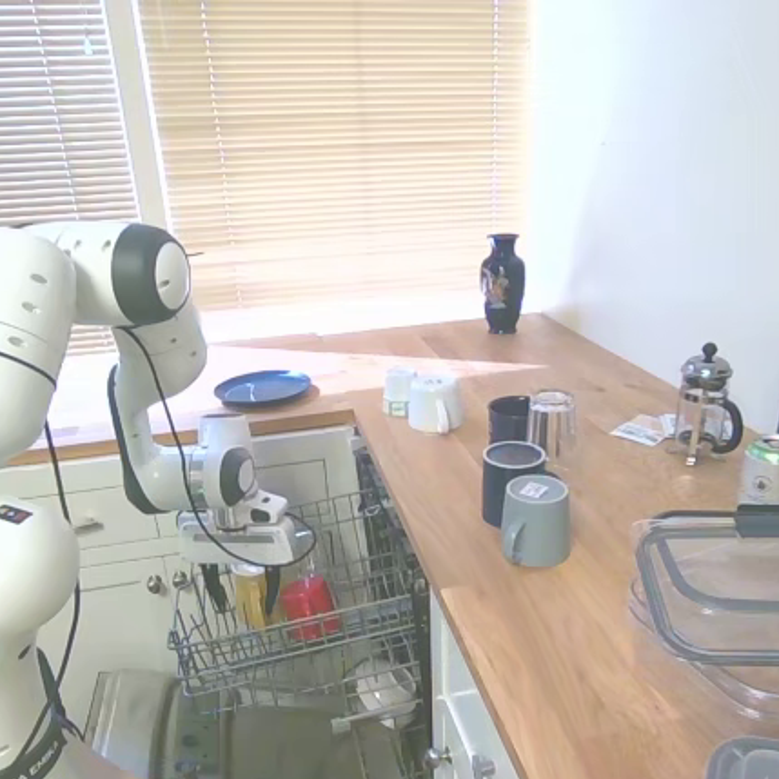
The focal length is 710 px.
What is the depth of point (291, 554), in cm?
115.6
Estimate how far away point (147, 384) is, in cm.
89.5
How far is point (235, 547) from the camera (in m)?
1.17
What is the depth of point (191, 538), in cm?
118.6
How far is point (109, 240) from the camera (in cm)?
70.0
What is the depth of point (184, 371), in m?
0.89
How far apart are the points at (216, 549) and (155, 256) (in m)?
0.61
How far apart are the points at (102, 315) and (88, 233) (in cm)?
8.1
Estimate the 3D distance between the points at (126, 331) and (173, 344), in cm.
5.5
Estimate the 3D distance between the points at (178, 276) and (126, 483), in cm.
42.0
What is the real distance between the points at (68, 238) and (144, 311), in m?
0.10
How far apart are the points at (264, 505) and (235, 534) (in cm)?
8.2
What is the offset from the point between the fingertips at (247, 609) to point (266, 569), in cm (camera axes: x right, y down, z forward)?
3.8, -7.7, -4.2
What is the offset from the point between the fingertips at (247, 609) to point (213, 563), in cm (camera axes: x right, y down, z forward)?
-5.4, -8.2, -2.4
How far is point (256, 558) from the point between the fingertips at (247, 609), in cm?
11.2
